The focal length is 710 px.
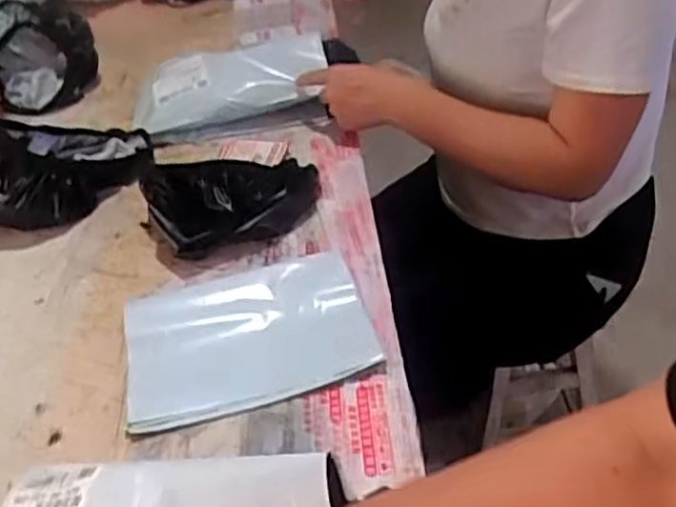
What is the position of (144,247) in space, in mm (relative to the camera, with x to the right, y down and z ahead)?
(-196, -6, 723)

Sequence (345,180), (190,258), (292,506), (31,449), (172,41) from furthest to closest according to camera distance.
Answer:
(172,41) → (345,180) → (190,258) → (31,449) → (292,506)

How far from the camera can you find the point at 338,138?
86.0 centimetres

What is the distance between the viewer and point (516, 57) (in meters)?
0.834

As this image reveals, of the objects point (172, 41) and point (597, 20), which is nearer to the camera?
point (597, 20)

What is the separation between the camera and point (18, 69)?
3.316 feet

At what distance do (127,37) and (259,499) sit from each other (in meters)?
0.902

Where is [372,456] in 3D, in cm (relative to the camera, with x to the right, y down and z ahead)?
(2.4, 14.1, 49.5)

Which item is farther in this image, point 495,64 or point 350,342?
point 495,64

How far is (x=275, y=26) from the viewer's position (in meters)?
1.213

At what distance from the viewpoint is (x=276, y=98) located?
0.886m

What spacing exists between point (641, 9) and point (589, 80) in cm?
7.9

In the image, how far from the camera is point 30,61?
1.008m

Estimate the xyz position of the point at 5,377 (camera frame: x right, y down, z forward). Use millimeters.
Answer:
(-274, 102, 588)

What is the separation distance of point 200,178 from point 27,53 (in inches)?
19.04

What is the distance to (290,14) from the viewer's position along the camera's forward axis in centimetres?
122.5

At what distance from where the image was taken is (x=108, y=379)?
57.8 centimetres

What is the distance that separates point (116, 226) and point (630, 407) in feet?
1.856

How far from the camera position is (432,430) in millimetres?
1160

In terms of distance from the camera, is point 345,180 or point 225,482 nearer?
point 225,482

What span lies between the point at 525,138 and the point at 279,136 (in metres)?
0.314

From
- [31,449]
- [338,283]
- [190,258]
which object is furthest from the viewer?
[190,258]

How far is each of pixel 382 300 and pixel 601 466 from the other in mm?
276
